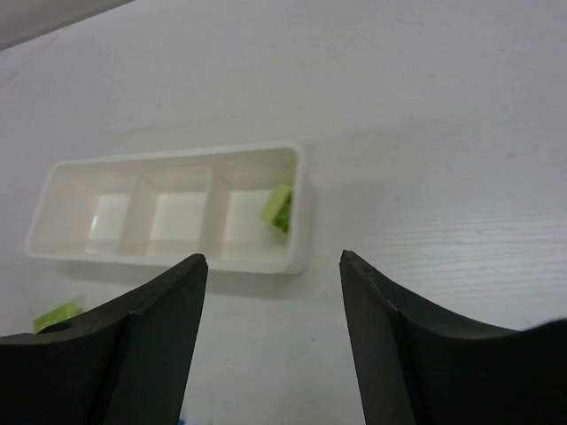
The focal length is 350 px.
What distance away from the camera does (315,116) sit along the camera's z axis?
0.331 m

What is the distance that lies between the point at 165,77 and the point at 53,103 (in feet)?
0.657

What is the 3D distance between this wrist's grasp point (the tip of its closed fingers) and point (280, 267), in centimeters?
8.1

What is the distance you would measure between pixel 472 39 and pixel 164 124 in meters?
0.321

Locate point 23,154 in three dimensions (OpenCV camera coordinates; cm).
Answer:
(-36.8, -8.5, 48.6)

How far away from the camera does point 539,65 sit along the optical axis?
27.2cm

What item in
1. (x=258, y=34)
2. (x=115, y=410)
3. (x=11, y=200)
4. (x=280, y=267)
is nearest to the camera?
(x=115, y=410)

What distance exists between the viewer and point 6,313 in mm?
398

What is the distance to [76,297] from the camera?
1.208ft

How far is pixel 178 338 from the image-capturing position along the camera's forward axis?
10.3 centimetres

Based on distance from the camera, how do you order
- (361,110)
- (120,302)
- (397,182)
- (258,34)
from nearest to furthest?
(120,302), (397,182), (361,110), (258,34)

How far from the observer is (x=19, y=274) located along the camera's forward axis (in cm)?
41.2

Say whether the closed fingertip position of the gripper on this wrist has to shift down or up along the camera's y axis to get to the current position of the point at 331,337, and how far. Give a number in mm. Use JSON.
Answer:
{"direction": "down", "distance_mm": 74}

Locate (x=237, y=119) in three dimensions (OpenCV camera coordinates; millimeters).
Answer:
(-49, -100, 364)

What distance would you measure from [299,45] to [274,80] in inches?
1.81

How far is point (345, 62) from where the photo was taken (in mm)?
338

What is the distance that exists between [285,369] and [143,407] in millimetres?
207

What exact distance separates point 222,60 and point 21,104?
1.168 ft

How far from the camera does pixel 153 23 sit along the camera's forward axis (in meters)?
0.472

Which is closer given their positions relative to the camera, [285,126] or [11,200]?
[285,126]

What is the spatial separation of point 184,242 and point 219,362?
11.4 centimetres

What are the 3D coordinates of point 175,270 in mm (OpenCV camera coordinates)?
(-38, 19, 121)

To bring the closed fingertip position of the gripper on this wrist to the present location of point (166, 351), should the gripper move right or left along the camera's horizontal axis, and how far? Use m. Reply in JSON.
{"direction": "left", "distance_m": 0.027}

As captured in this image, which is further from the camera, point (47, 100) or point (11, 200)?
point (47, 100)

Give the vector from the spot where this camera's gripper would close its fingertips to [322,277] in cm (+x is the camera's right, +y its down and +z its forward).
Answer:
(3.5, 3.1, 13.2)

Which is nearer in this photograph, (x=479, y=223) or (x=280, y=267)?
(x=280, y=267)

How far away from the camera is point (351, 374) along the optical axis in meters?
0.252
